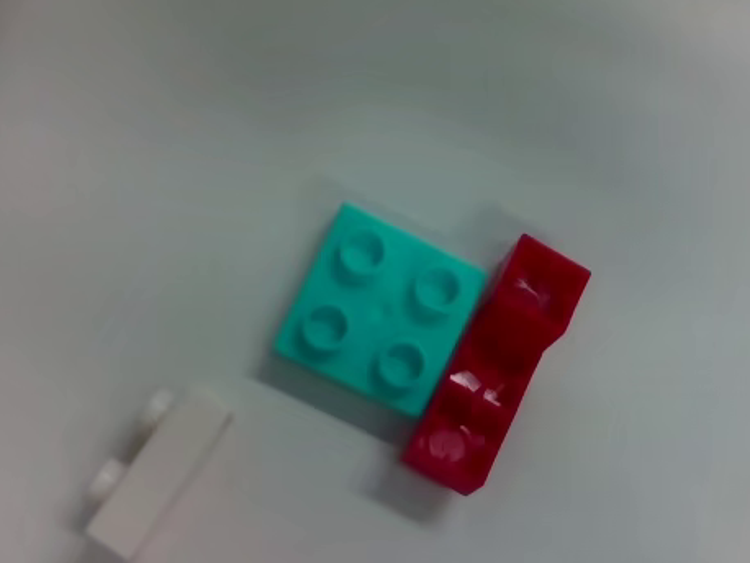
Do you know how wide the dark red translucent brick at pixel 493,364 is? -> 0.015 m.
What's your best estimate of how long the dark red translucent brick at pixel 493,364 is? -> 0.050 m.
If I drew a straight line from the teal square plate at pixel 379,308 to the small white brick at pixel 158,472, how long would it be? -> 0.050 m.
